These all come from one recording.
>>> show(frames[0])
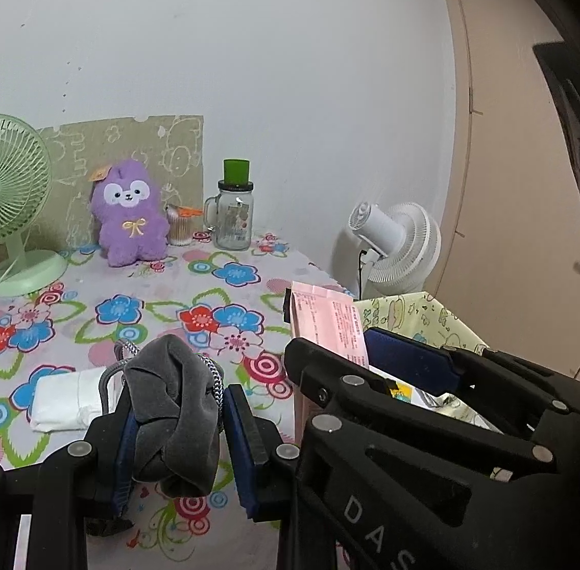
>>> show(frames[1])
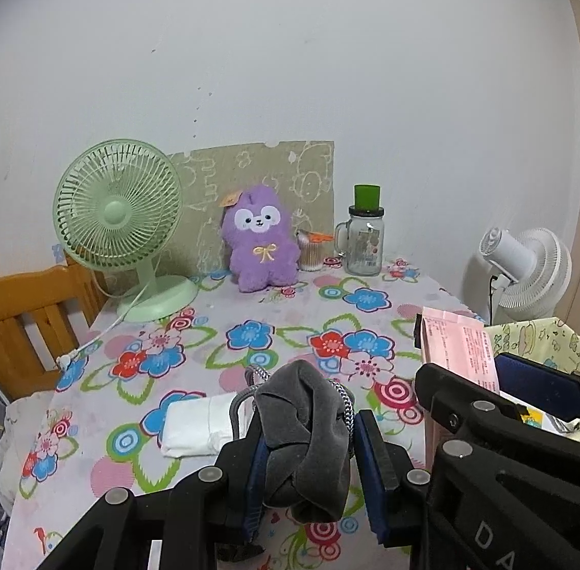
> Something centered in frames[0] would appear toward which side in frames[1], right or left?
right
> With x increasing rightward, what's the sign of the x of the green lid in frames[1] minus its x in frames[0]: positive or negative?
positive
